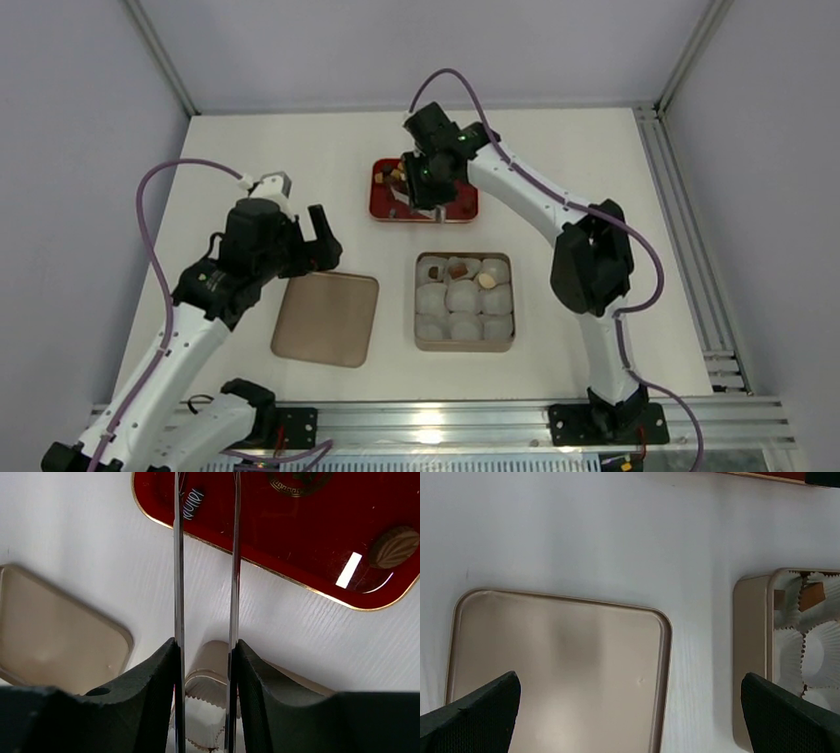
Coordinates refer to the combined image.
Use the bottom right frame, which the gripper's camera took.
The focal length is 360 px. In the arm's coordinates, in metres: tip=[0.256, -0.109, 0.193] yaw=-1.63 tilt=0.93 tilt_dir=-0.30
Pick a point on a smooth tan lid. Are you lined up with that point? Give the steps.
Smooth tan lid: at (559, 692)
Where the gripper would land if it went straight down: (569, 661)
Offset right in the image ≈ -0.008 m
Offset up in the image ≈ -0.027 m
Image right, in the arm's axes = (cos(yaw), sin(yaw)) = (cos(-1.63), sin(-1.63)) = (-0.059, -0.998)
Image up, in the arm's axes = (-sin(yaw), cos(yaw)) = (0.998, -0.059)
Move = offset right × image right + offset up × image up = -0.008 × (-0.059, -0.998) + (-0.027) × (0.998, -0.059) = (-0.026, 0.010) m
Target = tip + move = (0.256, -0.109) + (-0.026, 0.010) = (0.230, -0.099) m
Distance to move = √((-0.026)² + 0.010²) = 0.028 m
Lined up (within 0.02 m)? 0.028 ≥ 0.02, so no
